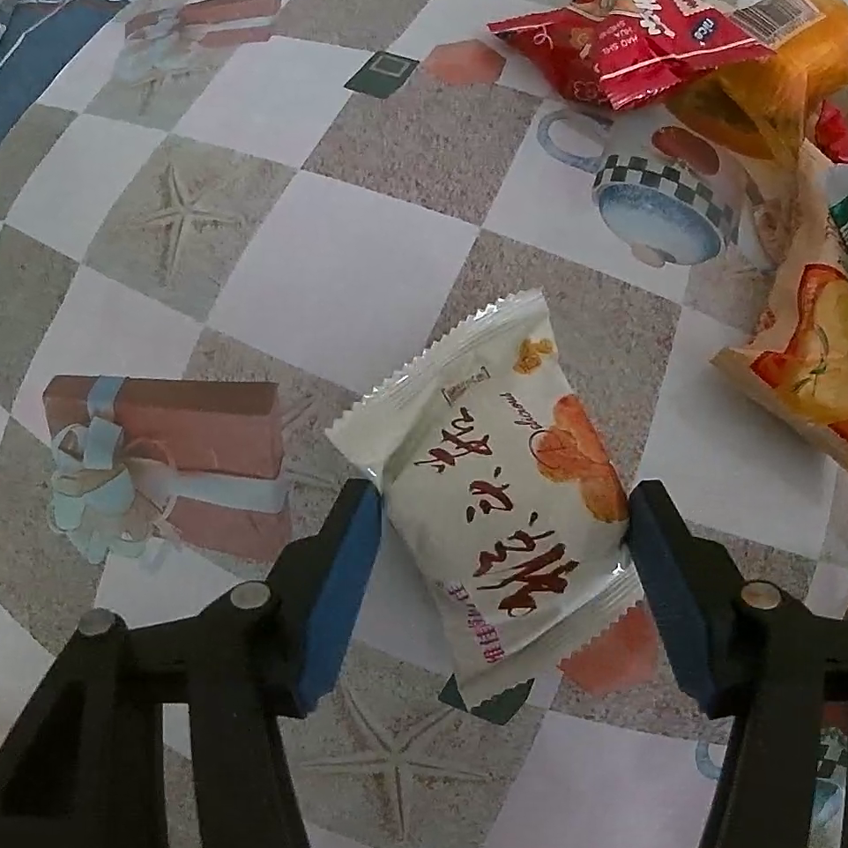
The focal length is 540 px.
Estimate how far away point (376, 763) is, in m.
0.113
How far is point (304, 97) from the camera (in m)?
0.181
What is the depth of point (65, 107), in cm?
17.9
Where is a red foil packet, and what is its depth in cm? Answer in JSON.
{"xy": [636, 35], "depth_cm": 14.7}
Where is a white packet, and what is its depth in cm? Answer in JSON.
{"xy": [479, 445], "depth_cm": 11.9}
